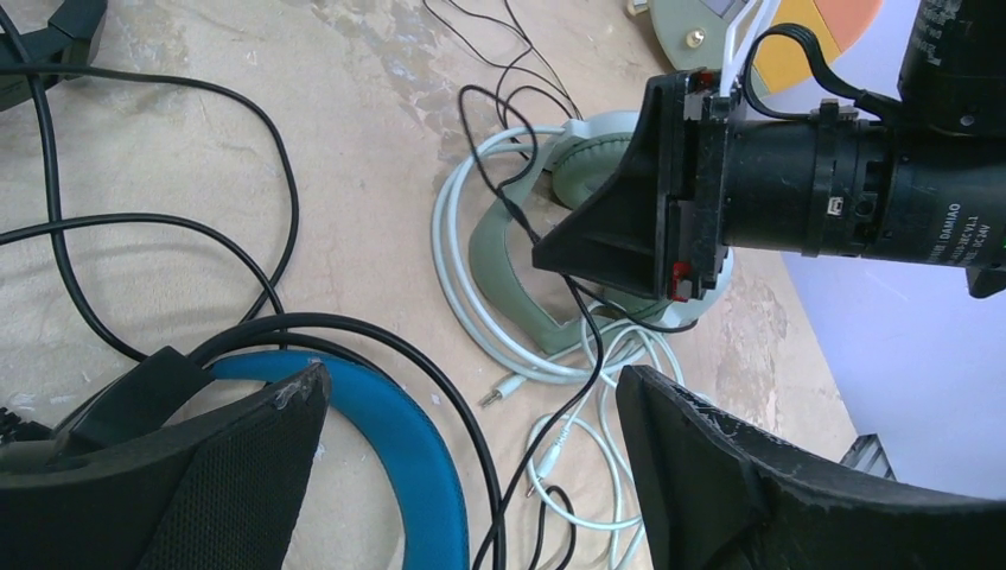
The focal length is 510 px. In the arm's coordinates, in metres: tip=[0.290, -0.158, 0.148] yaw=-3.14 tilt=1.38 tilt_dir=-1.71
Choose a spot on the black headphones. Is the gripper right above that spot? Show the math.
Black headphones: pixel (64, 42)
Spot straight below the gripper: (319, 451)
Offset right in the picture ≈ -0.143 m
Offset up in the picture ≈ 0.130 m
Picture right, in the arm's axes = (cos(yaw), sin(yaw)) = (cos(-3.14), sin(-3.14)) = (-1.000, -0.002)
Picture up, in the arm's axes = (-sin(yaw), cos(yaw)) = (0.002, -1.000)
Move = offset right · picture right + offset up · picture up = -0.143 · (-1.000, -0.002) + 0.130 · (0.002, -1.000) = (0.143, -0.130) m
Target = tip + move = (0.290, -0.158) + (0.143, -0.130) = (0.433, -0.288) m
Distance to move = √(0.143² + (-0.130)²) = 0.193 m
Lined up (within 0.02 m)? 0.193 ≥ 0.02, so no
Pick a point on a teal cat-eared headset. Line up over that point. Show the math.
Teal cat-eared headset: pixel (581, 153)
Spot straight below the gripper: (319, 451)
Offset right in the picture ≈ 0.130 m
Offset up in the picture ≈ 0.220 m
Picture right, in the arm's axes = (cos(yaw), sin(yaw)) = (cos(-3.14), sin(-3.14)) = (-1.000, -0.002)
Picture up, in the arm's axes = (-sin(yaw), cos(yaw)) = (0.002, -1.000)
Move = offset right · picture right + offset up · picture up = 0.130 · (-1.000, -0.002) + 0.220 · (0.002, -1.000) = (-0.130, -0.220) m
Target = tip + move = (0.290, -0.158) + (-0.130, -0.220) = (0.160, -0.378) m
Distance to move = √((-0.130)² + (-0.220)²) = 0.256 m
Lined up before the move (within 0.02 m)? 0.256 ≥ 0.02, so no
